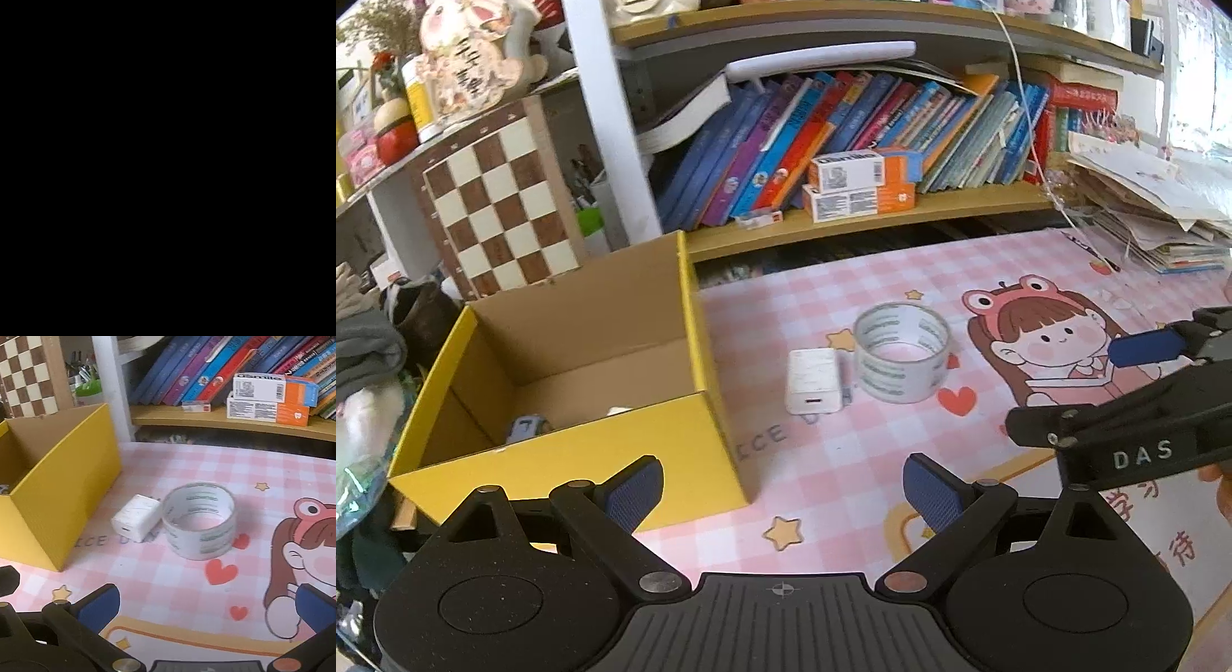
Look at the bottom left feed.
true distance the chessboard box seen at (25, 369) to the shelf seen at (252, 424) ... 41.1 cm
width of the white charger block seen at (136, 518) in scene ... 6.0 cm
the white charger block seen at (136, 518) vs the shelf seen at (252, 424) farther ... the shelf
